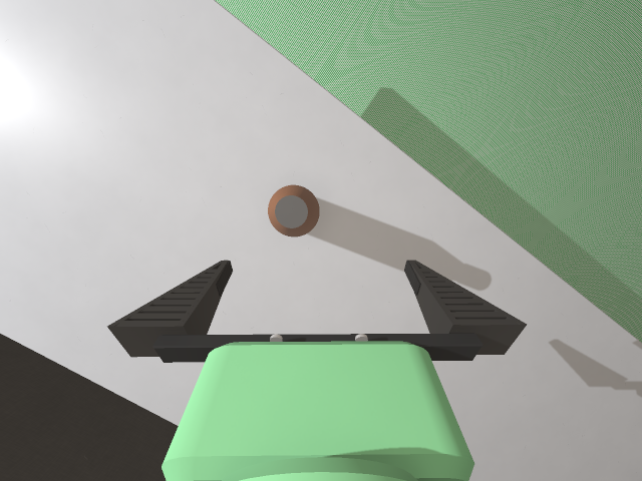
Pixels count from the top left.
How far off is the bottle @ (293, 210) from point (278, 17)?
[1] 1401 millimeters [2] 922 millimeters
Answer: [1] 1401 millimeters
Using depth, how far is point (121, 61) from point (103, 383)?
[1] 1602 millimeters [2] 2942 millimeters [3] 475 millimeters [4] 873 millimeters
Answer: [3] 475 millimeters
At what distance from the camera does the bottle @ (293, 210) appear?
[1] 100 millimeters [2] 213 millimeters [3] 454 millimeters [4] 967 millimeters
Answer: [2] 213 millimeters
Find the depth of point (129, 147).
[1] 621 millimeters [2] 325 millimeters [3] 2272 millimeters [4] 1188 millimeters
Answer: [2] 325 millimeters
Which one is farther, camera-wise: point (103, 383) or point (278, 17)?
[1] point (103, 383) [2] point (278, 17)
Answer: [2] point (278, 17)
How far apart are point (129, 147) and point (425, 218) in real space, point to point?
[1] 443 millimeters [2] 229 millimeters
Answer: [1] 443 millimeters
